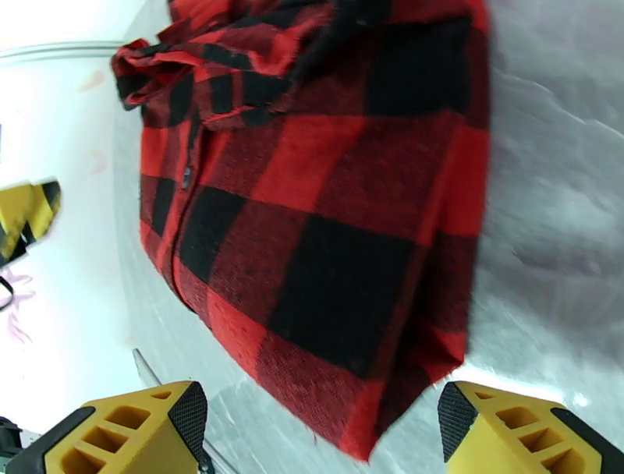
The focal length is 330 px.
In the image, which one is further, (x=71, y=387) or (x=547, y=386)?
(x=71, y=387)

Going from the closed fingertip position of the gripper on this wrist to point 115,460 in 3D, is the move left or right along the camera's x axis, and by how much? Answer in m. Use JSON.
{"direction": "left", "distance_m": 0.046}

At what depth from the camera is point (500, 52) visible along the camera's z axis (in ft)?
0.309

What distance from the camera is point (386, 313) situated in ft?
0.310

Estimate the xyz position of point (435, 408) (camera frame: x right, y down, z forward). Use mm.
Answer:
(56, 83, 136)

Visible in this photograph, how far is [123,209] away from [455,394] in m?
0.581

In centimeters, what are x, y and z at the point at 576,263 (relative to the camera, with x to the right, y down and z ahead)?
(9.0, 0.9, 8.8)

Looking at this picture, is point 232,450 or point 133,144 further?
point 133,144

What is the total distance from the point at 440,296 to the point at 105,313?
0.786m

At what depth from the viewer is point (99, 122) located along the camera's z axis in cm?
56.4

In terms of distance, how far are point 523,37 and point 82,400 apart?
100.7 centimetres

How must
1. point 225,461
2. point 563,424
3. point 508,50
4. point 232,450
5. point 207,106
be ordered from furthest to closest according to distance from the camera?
1. point 225,461
2. point 232,450
3. point 207,106
4. point 508,50
5. point 563,424

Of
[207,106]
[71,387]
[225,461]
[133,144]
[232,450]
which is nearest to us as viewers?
[207,106]

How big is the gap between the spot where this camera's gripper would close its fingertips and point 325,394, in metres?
0.005

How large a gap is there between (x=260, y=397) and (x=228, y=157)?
19.7cm

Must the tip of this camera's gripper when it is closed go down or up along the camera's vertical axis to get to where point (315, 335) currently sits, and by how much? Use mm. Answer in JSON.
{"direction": "up", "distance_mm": 18}

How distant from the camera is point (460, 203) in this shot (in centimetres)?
10.6

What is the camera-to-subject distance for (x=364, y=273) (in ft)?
0.331

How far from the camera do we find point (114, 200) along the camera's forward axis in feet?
1.855

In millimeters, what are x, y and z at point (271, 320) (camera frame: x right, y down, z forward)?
(-18, 28, 112)

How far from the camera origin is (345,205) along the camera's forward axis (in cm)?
10.9

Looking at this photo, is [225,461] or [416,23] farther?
[225,461]

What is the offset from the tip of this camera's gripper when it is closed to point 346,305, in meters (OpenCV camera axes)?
(0.006, -0.028, 0.010)

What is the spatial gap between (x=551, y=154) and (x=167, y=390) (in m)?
0.145

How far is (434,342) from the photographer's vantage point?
0.388 ft

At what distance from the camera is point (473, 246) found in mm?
110

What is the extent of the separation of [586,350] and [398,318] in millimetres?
80
